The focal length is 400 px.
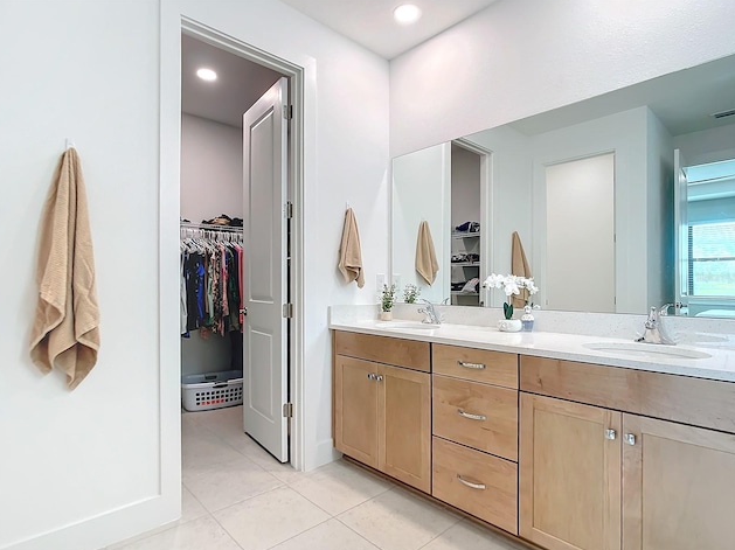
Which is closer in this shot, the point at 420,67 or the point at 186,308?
the point at 420,67

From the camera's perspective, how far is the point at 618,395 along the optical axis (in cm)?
139

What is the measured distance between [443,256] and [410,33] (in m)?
1.48

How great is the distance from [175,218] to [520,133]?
190 centimetres

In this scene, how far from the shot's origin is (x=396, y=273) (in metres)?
2.91

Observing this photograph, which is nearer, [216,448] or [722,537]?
[722,537]

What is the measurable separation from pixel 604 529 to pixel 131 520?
1925mm

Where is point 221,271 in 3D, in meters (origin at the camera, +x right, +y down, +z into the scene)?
(-1.33, -0.03, 3.66)

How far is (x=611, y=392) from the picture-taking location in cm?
140

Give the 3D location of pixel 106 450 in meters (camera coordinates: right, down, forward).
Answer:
(-1.13, 0.76, 1.74)

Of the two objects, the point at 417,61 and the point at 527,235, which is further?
the point at 417,61

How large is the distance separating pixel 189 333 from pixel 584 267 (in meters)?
3.49

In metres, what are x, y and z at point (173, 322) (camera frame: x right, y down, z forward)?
(-0.93, 0.23, 1.93)

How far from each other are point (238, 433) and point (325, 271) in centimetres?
151

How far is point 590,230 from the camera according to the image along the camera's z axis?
81.1 inches

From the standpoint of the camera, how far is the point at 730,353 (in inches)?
59.4

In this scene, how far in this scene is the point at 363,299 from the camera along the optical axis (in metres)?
2.79

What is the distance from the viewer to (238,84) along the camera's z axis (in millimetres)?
3438

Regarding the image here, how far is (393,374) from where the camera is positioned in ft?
7.15

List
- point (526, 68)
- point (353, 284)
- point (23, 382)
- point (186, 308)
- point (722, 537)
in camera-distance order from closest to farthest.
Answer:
point (722, 537)
point (23, 382)
point (526, 68)
point (353, 284)
point (186, 308)

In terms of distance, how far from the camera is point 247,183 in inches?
121

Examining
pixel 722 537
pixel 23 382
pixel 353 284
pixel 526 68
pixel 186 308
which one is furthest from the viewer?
pixel 186 308

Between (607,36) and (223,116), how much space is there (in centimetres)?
342
